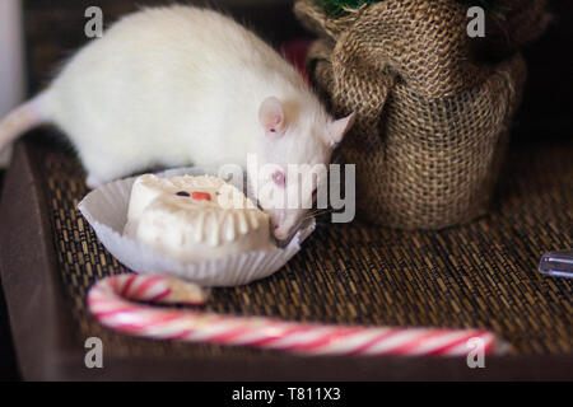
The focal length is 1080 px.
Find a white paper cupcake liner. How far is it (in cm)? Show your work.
Location: (157, 262)
Edges: (80, 211), (276, 270)
Size in the image = sqrt((276 - 80)^2 + (270 - 211)^2) = 205 px
Actual size: about 7.7 cm
Distance = focal length * actual size / size in the image = 1080 * 7.7 / 205 = 40.6 cm
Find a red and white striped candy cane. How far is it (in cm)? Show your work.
Location: (260, 328)
Edges: (88, 302), (497, 351)
Size in the image = sqrt((497 - 88)^2 + (351 - 302)^2) = 412 px
Actual size: about 14.3 cm
Distance = focal length * actual size / size in the image = 1080 * 14.3 / 412 = 37.5 cm
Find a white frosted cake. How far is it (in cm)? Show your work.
Location: (195, 218)
Edges: (129, 207), (269, 230)
Size in the image = sqrt((269 - 129)^2 + (230 - 207)^2) = 142 px
Actual size: about 5.3 cm
Distance = focal length * actual size / size in the image = 1080 * 5.3 / 142 = 40.3 cm
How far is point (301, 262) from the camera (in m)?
0.436
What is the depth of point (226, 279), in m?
0.406
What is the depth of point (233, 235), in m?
0.398
